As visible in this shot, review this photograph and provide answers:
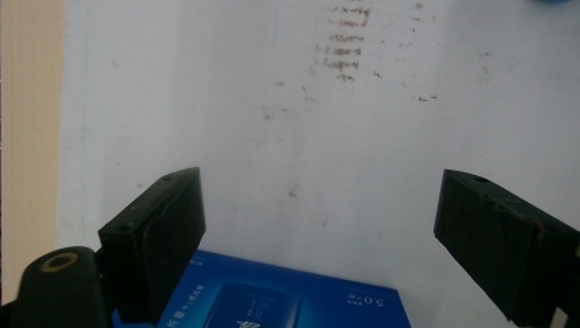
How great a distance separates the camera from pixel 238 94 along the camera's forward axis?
0.27 metres

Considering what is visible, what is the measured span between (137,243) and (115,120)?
274 mm

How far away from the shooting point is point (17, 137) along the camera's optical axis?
313mm

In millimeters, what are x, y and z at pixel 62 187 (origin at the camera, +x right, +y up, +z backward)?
(-241, -25, -311)

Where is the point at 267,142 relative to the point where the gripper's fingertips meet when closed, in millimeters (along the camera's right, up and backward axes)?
(-31, 28, -165)

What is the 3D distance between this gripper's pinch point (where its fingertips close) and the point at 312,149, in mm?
162

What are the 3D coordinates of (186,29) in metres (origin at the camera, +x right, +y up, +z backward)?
(-0.094, 0.123, -0.269)

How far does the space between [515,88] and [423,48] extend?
8.3 cm

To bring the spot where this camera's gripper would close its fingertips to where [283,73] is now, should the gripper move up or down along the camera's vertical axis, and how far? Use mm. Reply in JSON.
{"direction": "up", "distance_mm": 89}

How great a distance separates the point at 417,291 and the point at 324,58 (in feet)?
0.78

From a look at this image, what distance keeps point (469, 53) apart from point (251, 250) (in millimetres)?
266

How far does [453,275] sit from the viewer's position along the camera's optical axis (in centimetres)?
28.0

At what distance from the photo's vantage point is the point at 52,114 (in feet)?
0.99

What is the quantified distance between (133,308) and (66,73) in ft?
1.02

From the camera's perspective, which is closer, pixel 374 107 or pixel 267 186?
pixel 374 107

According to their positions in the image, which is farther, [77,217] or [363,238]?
[77,217]

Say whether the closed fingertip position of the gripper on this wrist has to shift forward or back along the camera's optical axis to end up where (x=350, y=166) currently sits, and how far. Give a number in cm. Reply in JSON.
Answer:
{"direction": "forward", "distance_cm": 15.9}

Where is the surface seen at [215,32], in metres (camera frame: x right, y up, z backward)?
(-0.068, 0.119, -0.267)

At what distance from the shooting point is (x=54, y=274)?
0.191ft

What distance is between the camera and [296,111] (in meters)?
0.27

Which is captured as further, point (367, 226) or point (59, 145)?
point (59, 145)

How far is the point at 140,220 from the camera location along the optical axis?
0.07 m

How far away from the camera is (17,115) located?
0.31 metres

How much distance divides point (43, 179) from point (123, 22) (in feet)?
0.63

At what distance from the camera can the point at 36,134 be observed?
1.014ft
